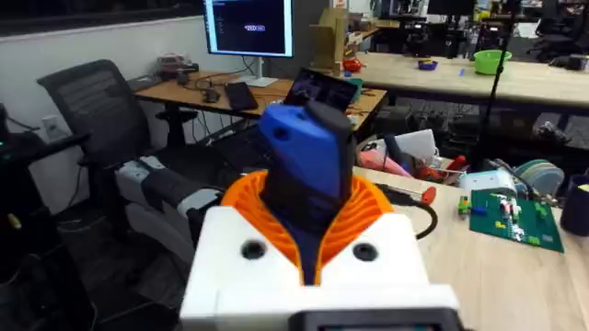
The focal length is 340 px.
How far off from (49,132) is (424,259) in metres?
2.084

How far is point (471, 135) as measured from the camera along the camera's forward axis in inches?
100.45

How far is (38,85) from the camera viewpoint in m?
1.792

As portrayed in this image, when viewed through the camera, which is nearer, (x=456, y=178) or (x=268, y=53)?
(x=456, y=178)

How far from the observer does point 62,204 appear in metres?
2.034

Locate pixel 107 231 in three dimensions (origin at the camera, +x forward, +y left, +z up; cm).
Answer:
(203.0, 115.4, -42.8)

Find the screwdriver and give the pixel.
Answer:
(308, 175)

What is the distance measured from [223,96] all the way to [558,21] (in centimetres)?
669.5

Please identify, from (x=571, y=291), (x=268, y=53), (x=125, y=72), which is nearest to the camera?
(x=571, y=291)

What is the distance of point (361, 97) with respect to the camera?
1802 mm

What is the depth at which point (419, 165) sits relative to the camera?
1064mm

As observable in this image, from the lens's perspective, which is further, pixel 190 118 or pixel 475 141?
pixel 475 141

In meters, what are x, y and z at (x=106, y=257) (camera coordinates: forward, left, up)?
(1.834, 1.048, -0.532)

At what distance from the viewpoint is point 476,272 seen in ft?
1.914

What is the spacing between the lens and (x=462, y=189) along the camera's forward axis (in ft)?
2.671

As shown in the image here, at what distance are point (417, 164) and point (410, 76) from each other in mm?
1289

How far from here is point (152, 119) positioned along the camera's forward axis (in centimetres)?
241.2

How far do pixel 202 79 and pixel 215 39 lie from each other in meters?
0.265
